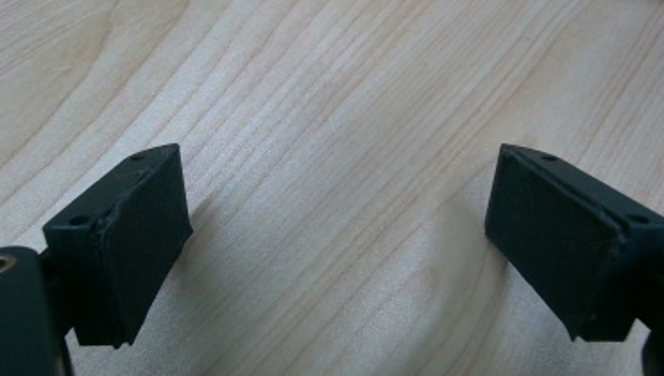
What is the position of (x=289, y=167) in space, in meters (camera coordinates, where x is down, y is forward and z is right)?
(-0.006, 0.108, -0.012)

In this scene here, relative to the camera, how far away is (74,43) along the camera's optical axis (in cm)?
12.1

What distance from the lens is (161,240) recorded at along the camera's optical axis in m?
0.072

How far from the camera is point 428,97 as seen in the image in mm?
120

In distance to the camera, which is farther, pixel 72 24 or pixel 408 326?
pixel 72 24

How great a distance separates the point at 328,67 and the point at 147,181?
0.243ft

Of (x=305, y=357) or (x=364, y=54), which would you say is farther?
(x=364, y=54)

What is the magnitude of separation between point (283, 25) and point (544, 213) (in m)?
0.098

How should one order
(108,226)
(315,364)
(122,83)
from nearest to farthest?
(108,226)
(315,364)
(122,83)

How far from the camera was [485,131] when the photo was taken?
4.57 inches

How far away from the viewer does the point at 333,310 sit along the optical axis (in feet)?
0.308

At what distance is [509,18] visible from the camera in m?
0.135

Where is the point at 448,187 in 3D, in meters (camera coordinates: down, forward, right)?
(0.000, 0.109, 0.032)

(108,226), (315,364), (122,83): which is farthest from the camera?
(122,83)

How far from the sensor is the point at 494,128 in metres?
0.117

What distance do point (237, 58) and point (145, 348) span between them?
0.086 m

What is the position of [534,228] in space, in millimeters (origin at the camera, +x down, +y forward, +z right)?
(7, 73, 37)

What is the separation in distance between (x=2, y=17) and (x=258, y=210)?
0.112 metres

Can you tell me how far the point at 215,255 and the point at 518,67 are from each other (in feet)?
0.358

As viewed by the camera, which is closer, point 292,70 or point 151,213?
point 151,213

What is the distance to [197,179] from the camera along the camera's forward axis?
10.5 cm

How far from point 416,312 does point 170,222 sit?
0.060 m

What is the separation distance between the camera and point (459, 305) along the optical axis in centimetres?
9.6
